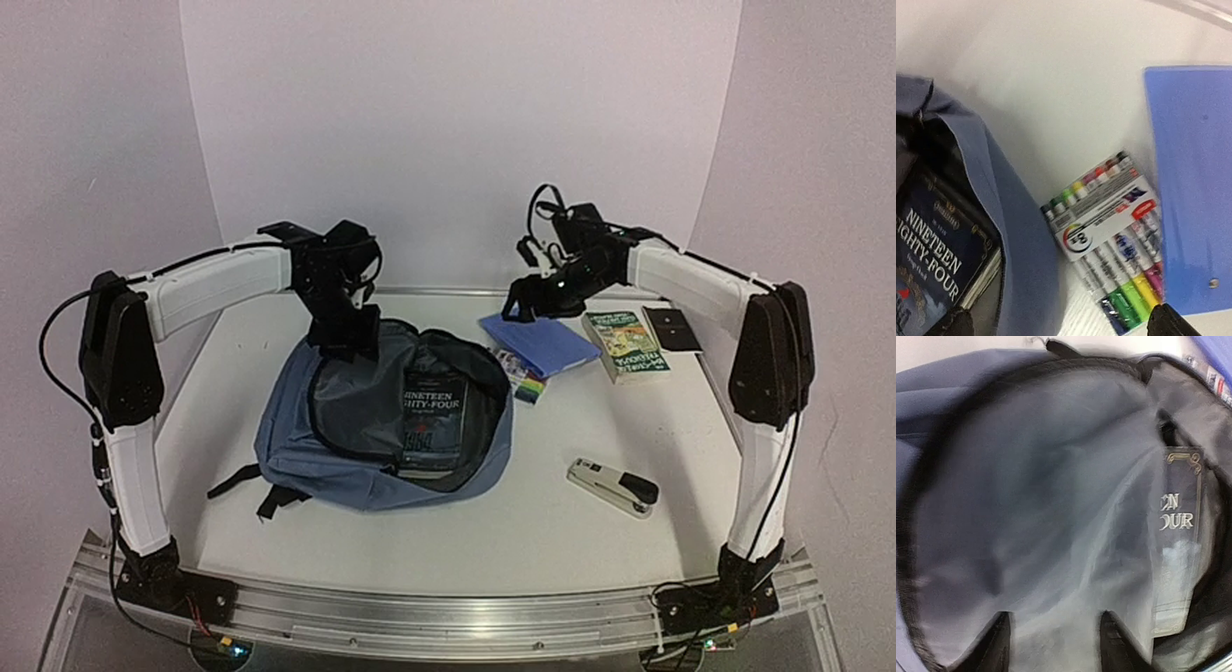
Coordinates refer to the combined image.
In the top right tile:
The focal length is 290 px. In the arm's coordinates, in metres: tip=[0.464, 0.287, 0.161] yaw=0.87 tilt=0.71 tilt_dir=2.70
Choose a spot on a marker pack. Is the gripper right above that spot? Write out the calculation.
Marker pack: pixel (1107, 241)
Spot straight below the gripper: (1103, 272)
Error right in the picture ~ 0.003 m
Error up in the picture ~ 0.027 m
Picture right, in the arm's axes = (cos(yaw), sin(yaw)) = (cos(0.87), sin(0.87)) = (0.645, 0.764)
Picture up, in the arm's axes = (-sin(yaw), cos(yaw)) = (-0.764, 0.645)
Move = error right * picture right + error up * picture up = 0.003 * (0.645, 0.764) + 0.027 * (-0.764, 0.645) = (-0.019, 0.020) m
Target = tip + move = (0.464, 0.287) + (-0.019, 0.020) = (0.445, 0.307) m
Distance to move = sqrt((-0.019)**2 + 0.020**2) = 0.028 m
Lined up (within 0.02 m)? 0.028 >= 0.02, so no
